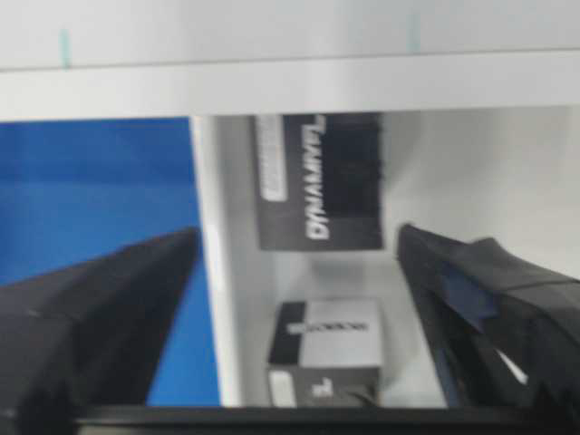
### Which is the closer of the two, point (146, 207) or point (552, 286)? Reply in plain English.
Point (552, 286) is nearer the lens.

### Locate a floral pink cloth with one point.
I'd need a view that shows the floral pink cloth, and this one doesn't.

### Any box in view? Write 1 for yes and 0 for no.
1

